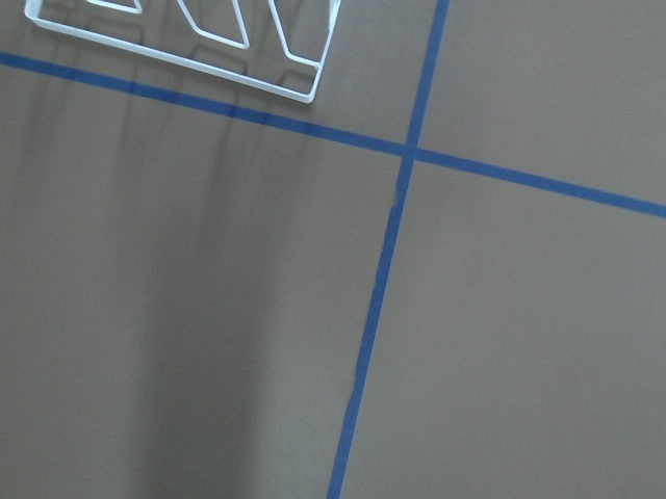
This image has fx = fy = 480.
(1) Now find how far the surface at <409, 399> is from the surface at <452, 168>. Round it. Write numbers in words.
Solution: nineteen centimetres
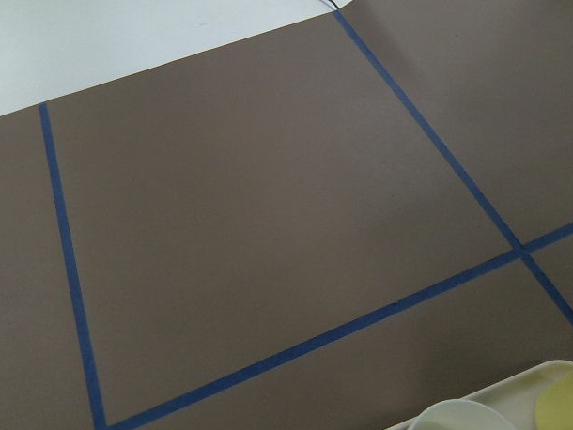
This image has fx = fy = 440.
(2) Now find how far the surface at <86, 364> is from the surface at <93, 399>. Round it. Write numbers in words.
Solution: three centimetres
